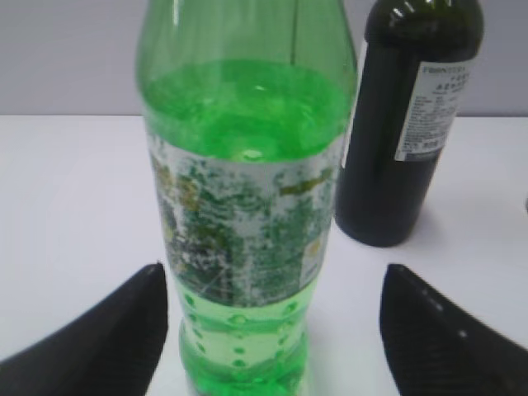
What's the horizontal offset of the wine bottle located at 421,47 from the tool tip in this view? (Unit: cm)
right: 7.2 cm
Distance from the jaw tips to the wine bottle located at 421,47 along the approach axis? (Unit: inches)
about 4.2 in
